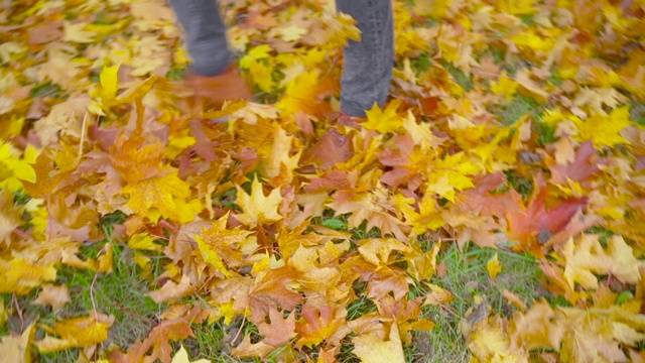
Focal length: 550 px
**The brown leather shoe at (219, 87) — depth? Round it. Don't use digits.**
One hundred thirty-eight centimetres.

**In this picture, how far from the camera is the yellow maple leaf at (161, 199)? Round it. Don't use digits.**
One hundred twenty centimetres.

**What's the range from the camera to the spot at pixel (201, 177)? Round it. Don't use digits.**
One hundred thirty-two centimetres.

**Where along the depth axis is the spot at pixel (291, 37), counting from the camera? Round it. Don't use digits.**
One hundred seventy centimetres.

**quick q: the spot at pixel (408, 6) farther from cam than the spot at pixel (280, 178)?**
Yes.

